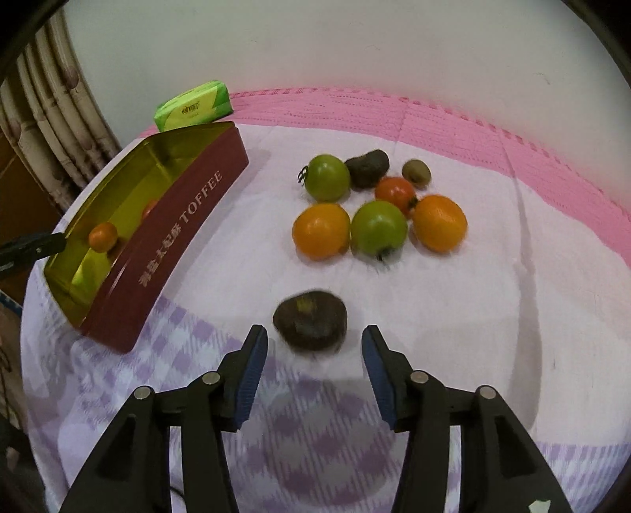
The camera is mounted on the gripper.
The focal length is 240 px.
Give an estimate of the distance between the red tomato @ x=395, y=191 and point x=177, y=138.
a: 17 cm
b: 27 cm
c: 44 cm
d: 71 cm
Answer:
b
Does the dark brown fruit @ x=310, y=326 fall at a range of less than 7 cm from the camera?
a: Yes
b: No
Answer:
b
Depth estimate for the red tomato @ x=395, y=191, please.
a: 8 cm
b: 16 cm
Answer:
b
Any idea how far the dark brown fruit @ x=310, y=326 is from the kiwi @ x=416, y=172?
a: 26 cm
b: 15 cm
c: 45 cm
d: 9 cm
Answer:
b
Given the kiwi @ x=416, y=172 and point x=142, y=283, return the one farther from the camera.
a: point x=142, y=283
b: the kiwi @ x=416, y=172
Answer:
b
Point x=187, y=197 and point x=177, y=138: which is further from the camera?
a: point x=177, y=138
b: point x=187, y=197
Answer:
a
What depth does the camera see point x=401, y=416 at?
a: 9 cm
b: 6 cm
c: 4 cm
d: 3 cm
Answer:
b
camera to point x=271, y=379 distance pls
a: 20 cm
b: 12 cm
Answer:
b
